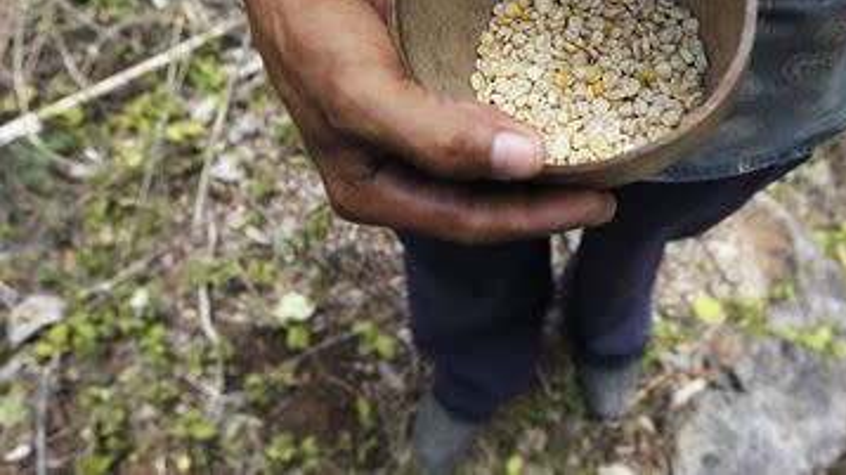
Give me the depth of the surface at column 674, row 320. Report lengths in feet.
Around 6.5 ft
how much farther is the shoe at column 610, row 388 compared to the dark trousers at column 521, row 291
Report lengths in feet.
Around 1.0 ft
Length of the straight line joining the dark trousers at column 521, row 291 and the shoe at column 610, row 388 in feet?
Around 1.1 ft
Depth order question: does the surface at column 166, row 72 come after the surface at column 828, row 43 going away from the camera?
Yes
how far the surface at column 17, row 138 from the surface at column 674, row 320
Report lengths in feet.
Around 2.8 ft
